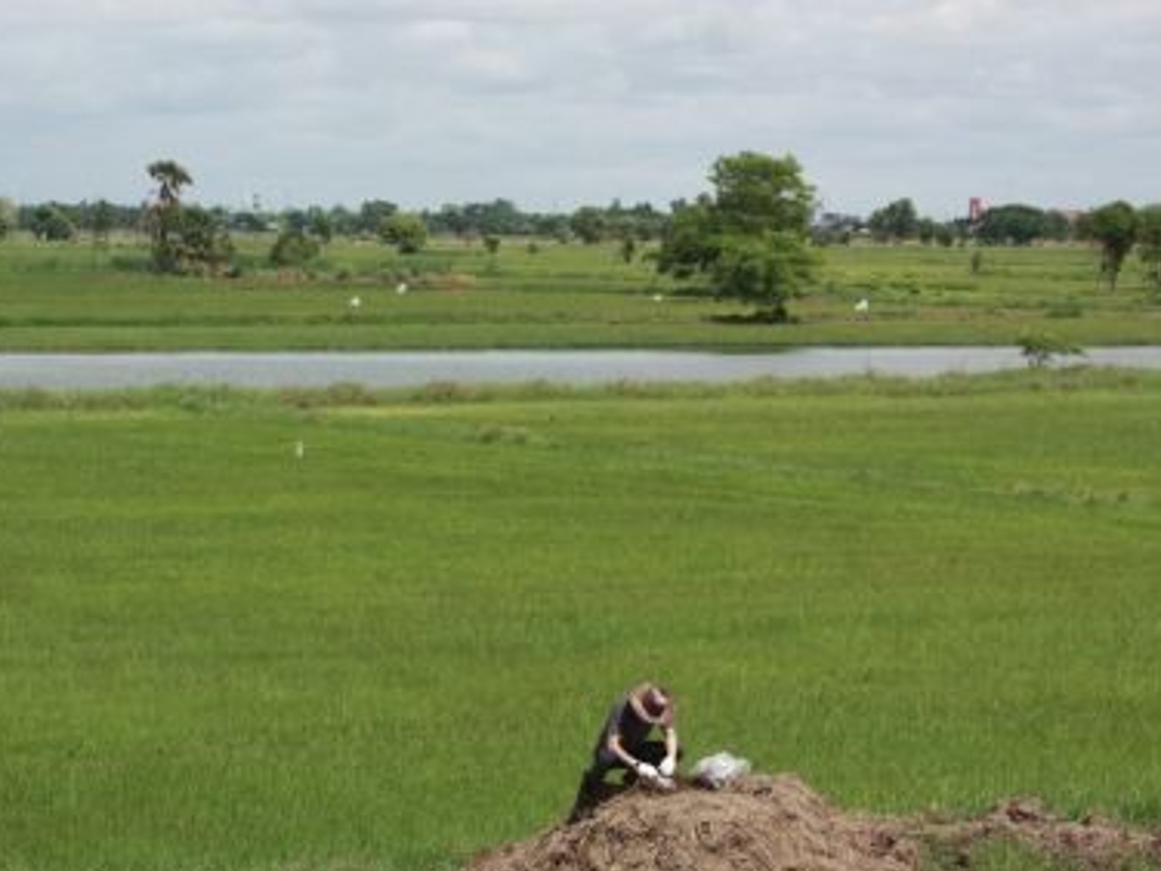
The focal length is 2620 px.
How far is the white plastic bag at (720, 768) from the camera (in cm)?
1550.8
